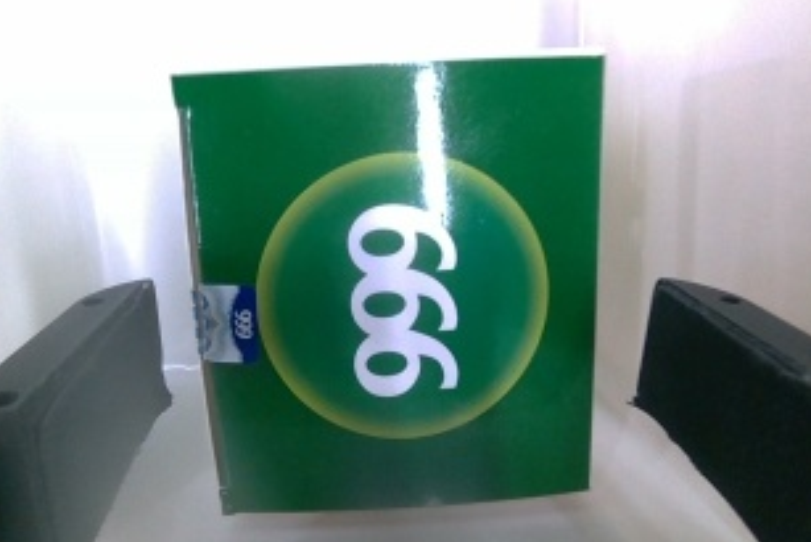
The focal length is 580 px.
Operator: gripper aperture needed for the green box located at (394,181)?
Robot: The physical width of the green box located at (394,181) comes out to 2.8 in.
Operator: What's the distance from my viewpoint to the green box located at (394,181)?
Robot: The estimated depth of the green box located at (394,181) from the camera is 3.8 in.
